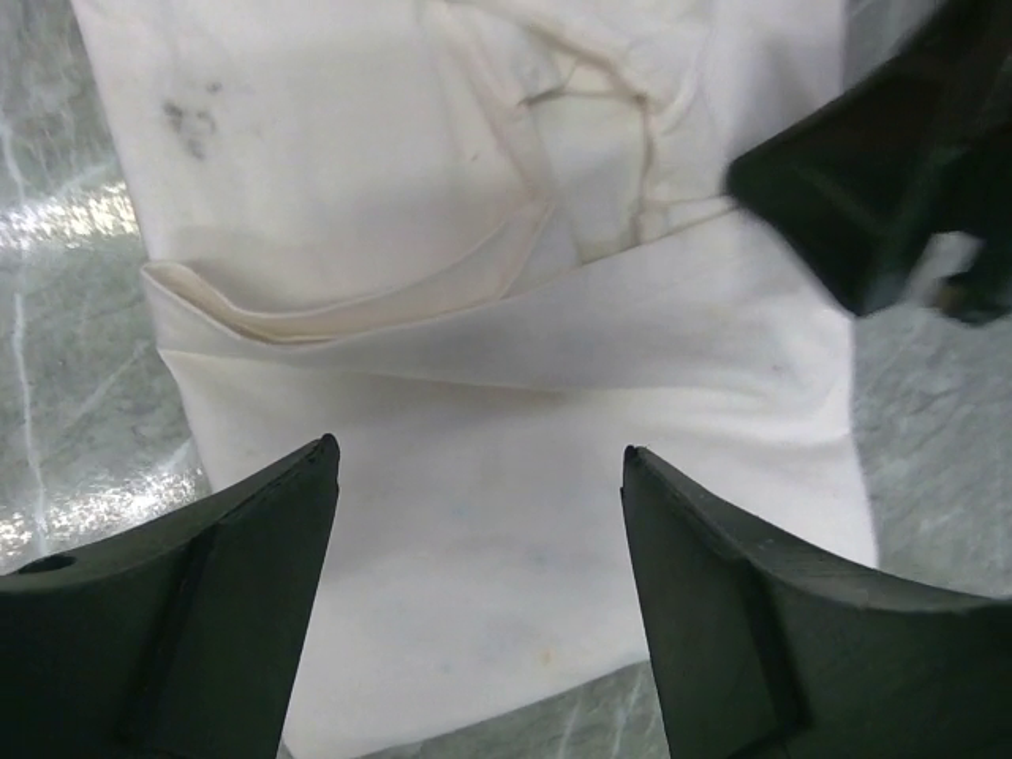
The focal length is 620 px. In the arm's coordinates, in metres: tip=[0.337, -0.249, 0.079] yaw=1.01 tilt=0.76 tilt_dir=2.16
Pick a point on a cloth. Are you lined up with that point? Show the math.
Cloth: pixel (448, 244)
Where the gripper would land if it went straight down: (412, 394)
Offset right in the picture ≈ 0.013 m
Offset up in the picture ≈ 0.052 m
Picture right, in the arm's axes = (cos(yaw), sin(yaw)) = (cos(1.01), sin(1.01)) = (0.532, 0.847)
Picture up, in the arm's axes = (-sin(yaw), cos(yaw)) = (-0.847, 0.532)
Move = offset right × picture right + offset up × picture up = 0.013 × (0.532, 0.847) + 0.052 × (-0.847, 0.532) = (-0.037, 0.039) m
Goal = tip + move = (0.337, -0.249) + (-0.037, 0.039) = (0.300, -0.210) m
Length of the move = √((-0.037)² + 0.039²) = 0.054 m
Lined up (within 0.02 m)? 0.054 ≥ 0.02, so no
